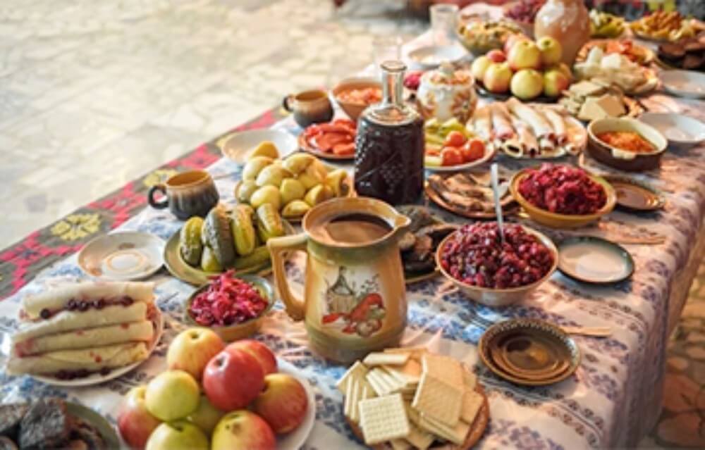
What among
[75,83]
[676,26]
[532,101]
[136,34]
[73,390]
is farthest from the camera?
[136,34]

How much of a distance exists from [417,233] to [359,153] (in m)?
0.22

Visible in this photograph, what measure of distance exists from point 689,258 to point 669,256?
321mm

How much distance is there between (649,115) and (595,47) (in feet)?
1.29

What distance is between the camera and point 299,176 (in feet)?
4.55

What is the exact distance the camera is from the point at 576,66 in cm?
197

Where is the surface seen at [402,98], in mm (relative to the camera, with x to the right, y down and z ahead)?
(90, -231, 1247)

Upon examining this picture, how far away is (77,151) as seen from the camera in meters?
3.23

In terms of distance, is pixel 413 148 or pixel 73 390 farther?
pixel 413 148

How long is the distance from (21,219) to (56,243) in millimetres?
284

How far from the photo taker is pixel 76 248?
2486 millimetres

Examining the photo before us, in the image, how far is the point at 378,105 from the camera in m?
1.29

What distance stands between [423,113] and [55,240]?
1579mm

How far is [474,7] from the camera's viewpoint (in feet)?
8.23

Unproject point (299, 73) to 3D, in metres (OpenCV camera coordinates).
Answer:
(-0.32, -0.91, 4.14)

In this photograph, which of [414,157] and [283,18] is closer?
[414,157]

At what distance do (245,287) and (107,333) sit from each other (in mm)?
223

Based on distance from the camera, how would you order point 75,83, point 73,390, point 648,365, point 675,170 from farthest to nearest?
point 75,83 > point 675,170 > point 648,365 > point 73,390

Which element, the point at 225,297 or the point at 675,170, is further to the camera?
the point at 675,170

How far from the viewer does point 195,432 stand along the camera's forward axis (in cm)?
80

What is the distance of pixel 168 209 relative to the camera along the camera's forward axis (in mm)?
1414

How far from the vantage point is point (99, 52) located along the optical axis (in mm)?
4480

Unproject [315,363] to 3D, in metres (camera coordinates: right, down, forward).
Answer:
(-0.06, 0.21, 1.02)
